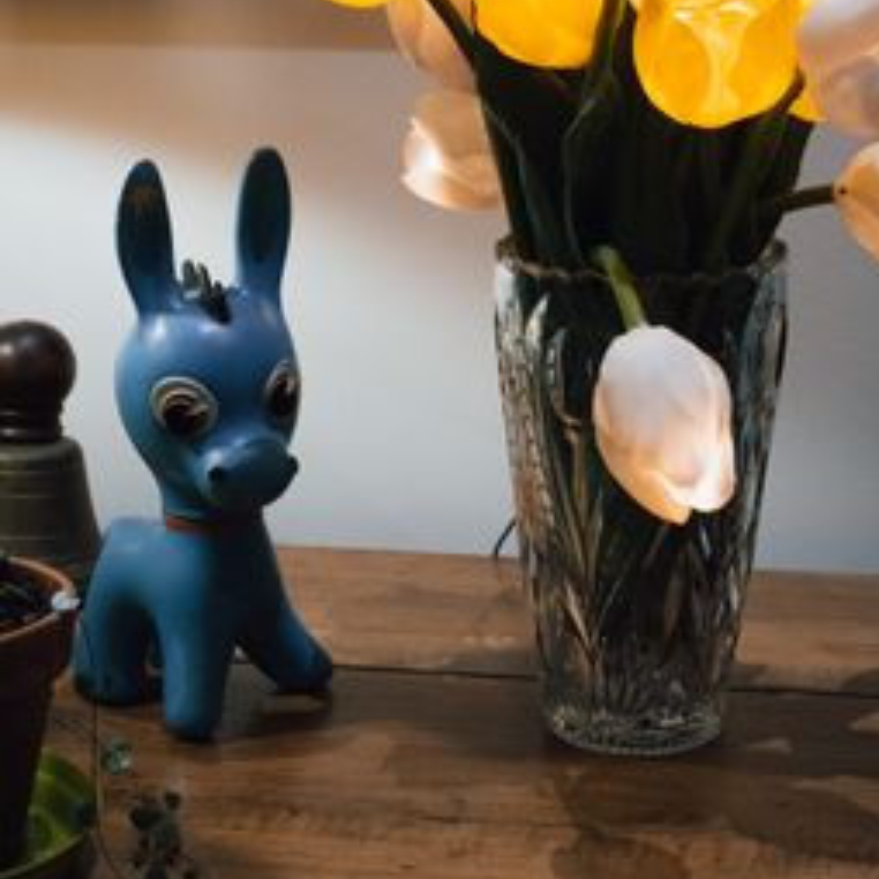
Q1. Looking at this photo, what's the depth of the blue donkey figurine? No need to be exact.
A1. 4 ft

Q2. width check, the glass vase vs 0.61 ft: is it wider
A2. no

Q3. I need to know which is larger in reality, the glass vase or the blue donkey figurine.
A3. the blue donkey figurine

